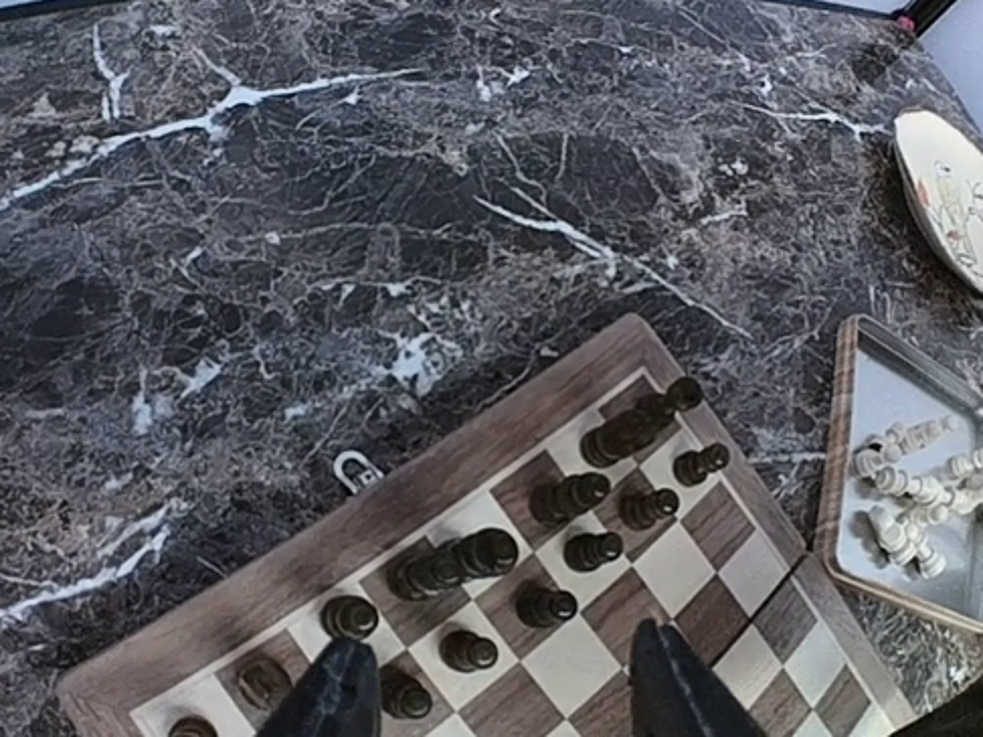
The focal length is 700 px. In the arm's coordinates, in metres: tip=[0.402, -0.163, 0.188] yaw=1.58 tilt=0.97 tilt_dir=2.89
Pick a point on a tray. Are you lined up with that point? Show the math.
Tray: at (886, 381)
Spot straight below the gripper: (344, 649)
Error right in the image ≈ 0.329 m
Error up in the image ≈ 0.142 m
Image right, in the arm's axes = (cos(yaw), sin(yaw)) = (cos(1.58), sin(1.58)) = (-0.009, 1.000)
Image up, in the arm's axes = (-sin(yaw), cos(yaw)) = (-1.000, -0.009)
Move = error right * image right + error up * image up = 0.329 * (-0.009, 1.000) + 0.142 * (-1.000, -0.009) = (-0.145, 0.328) m
Goal = tip + move = (0.402, -0.163) + (-0.145, 0.328) = (0.257, 0.165) m
Length of the move = sqrt((-0.145)^2 + 0.328^2) = 0.359 m
Lined up (within 0.02 m)? 0.359 >= 0.02, so no
